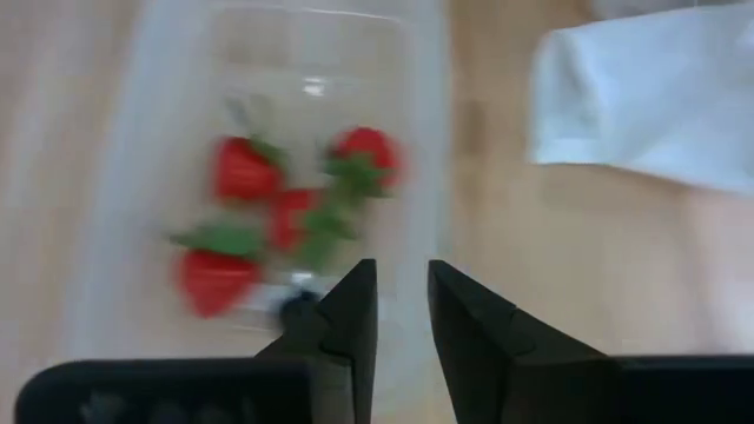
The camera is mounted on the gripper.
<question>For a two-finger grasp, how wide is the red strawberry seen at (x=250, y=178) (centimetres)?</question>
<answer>2.7 centimetres</answer>
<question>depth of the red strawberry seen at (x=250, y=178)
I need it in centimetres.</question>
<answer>16.0 centimetres</answer>
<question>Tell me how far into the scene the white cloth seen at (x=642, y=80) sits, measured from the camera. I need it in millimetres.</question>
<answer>187 millimetres</answer>
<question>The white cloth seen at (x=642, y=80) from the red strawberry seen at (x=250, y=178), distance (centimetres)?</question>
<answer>19.3 centimetres</answer>
